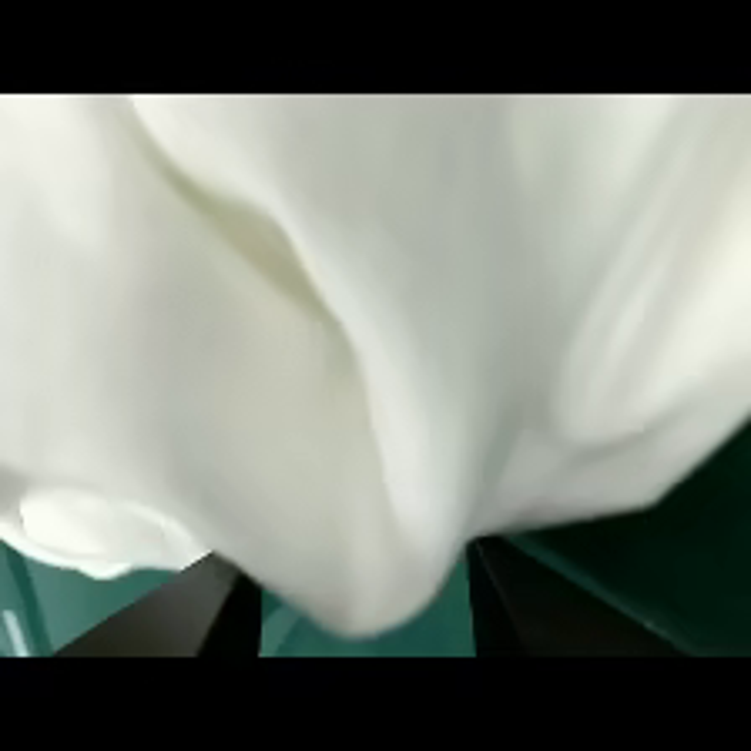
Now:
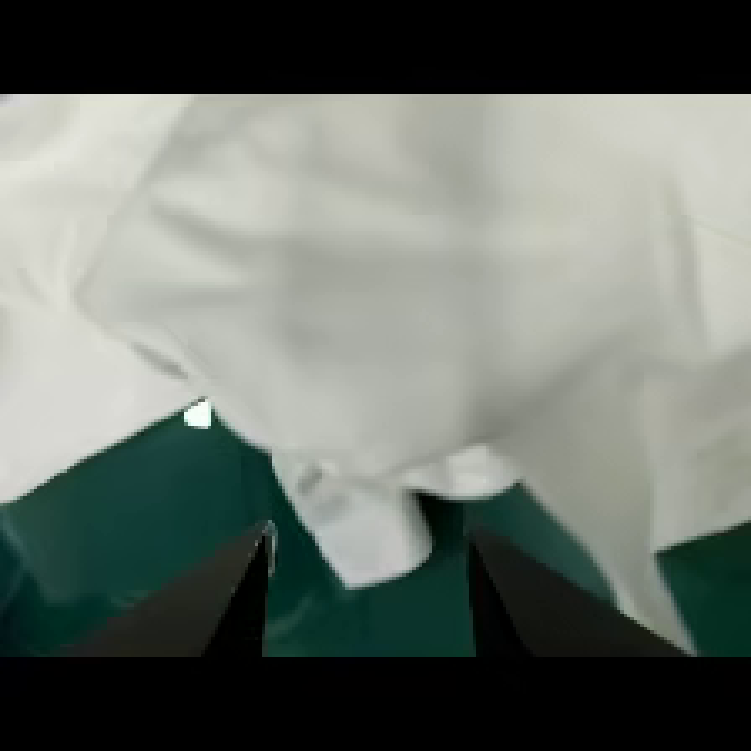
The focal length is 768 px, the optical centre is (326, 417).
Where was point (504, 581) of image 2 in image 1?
on the gripper
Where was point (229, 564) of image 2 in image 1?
on the gripper
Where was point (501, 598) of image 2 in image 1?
on the gripper
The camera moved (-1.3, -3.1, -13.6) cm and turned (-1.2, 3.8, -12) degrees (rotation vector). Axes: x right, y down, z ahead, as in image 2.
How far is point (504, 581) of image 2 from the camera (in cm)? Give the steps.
Same point in image 1: it moves with the camera, so can't triangulate
Estimated depth ≈ 15.7 cm
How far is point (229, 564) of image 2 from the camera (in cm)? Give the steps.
Same point in image 1: it moves with the camera, so can't triangulate
Estimated depth ≈ 16.7 cm
